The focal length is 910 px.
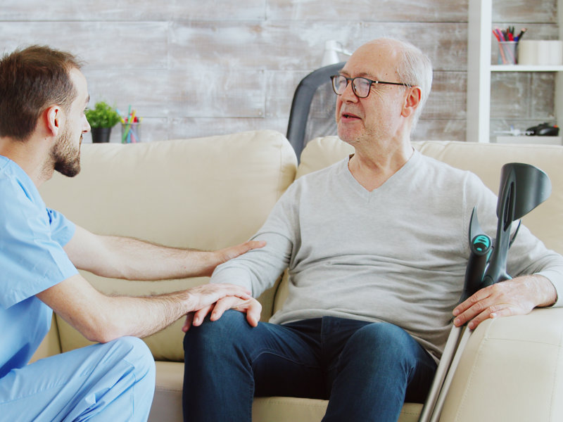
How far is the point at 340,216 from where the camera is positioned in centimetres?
202

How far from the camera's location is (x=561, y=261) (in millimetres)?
1855

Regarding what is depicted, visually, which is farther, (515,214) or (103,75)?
(103,75)

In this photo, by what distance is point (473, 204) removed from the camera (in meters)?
1.96

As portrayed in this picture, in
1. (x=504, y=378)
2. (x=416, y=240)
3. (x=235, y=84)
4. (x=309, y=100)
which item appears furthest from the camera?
(x=235, y=84)

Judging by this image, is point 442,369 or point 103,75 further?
point 103,75

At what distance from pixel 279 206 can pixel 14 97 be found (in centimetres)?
77

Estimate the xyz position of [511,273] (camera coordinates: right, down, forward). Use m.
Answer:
(0.47, 0.13, 1.91)

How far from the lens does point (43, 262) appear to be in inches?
55.0

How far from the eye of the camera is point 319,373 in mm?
1781

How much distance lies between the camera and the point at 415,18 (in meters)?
4.06

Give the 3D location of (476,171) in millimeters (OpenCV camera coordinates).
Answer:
(448, -92, 2130)

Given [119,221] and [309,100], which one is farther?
[309,100]

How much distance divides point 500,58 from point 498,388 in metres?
2.71

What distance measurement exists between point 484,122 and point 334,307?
2.15 metres

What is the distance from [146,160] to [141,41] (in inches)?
75.0

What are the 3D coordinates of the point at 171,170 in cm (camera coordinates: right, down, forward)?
(-27, -10, 222)

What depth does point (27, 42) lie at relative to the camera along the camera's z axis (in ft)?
13.0

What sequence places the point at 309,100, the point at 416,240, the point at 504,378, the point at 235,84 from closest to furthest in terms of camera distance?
the point at 504,378
the point at 416,240
the point at 309,100
the point at 235,84

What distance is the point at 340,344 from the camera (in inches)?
70.4

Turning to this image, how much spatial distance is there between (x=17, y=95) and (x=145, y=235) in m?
0.73

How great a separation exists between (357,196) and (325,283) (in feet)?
0.70

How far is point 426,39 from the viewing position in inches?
160
